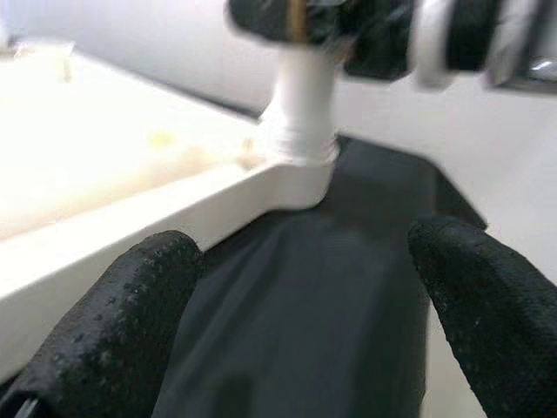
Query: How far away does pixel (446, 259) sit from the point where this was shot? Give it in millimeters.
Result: 84 millimeters.
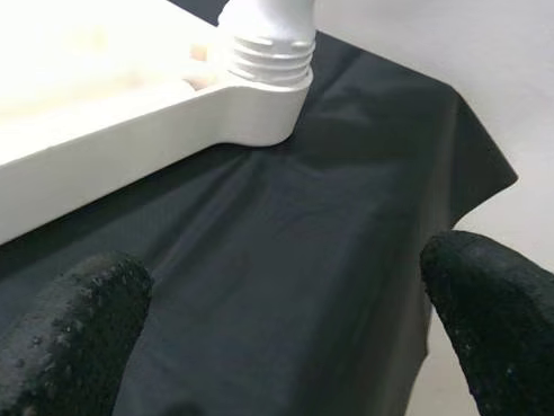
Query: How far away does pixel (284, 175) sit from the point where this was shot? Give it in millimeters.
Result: 283 millimeters.
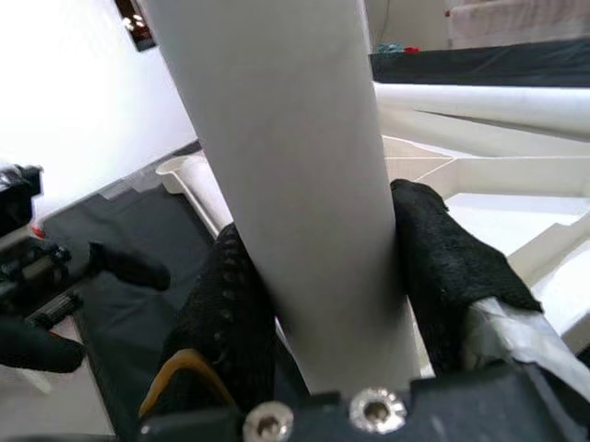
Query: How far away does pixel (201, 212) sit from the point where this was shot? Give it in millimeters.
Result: 413 millimeters.
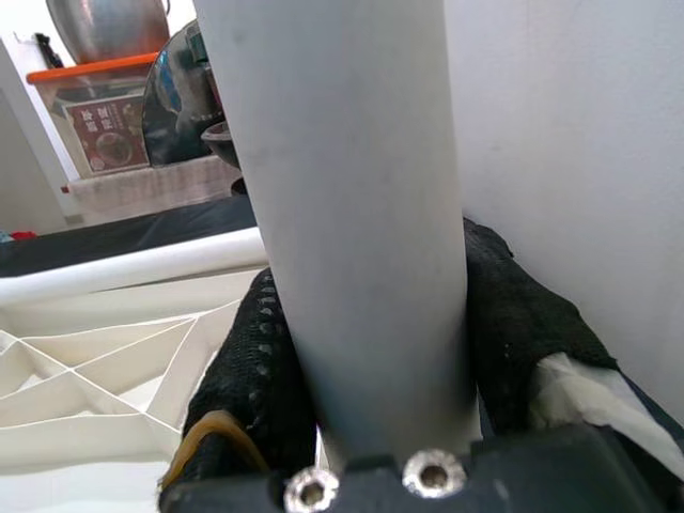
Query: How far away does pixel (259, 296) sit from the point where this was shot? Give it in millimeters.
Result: 75 millimeters.
